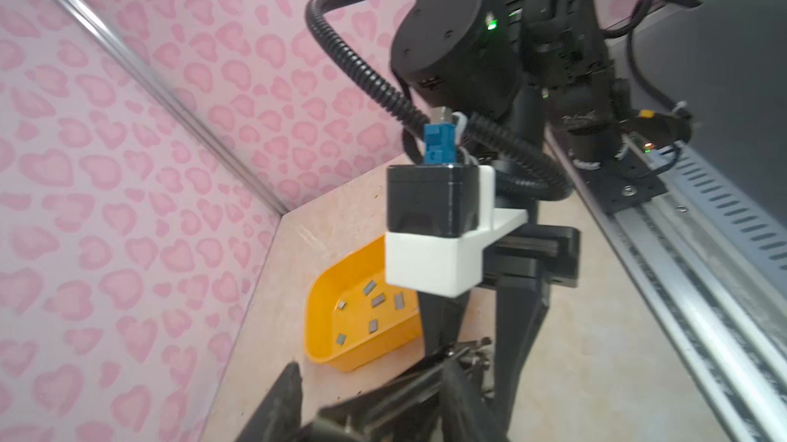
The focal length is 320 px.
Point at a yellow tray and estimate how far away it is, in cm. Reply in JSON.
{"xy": [319, 312], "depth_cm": 54.9}
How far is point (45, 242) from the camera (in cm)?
52.3
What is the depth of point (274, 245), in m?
0.890
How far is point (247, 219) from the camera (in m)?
0.896
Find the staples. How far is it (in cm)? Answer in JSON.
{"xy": [374, 300], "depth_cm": 54.0}
